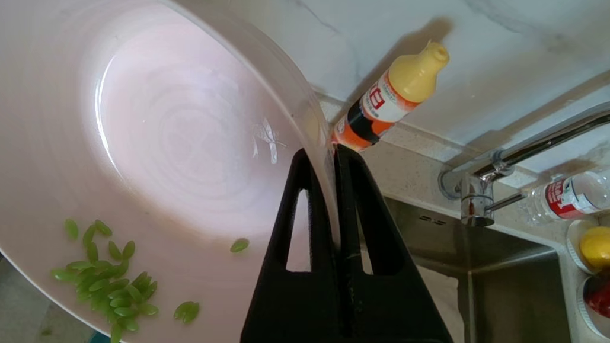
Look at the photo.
(1) how much further is the metal sink near (509, 291) than the spot at pixel (341, 11) from the cam
No need to be exact.
Solution: Around 25 cm
(2) Work out which of the spot at pixel (570, 195) and the spot at pixel (176, 186) is closer to the camera.
Solution: The spot at pixel (176, 186)
(3) What's the range from the camera to the spot at pixel (562, 94)? No need to be exact.
Solution: Around 50 cm
(4) Find the depth of the spot at pixel (284, 153). No need to be exact.
Solution: Around 15 cm
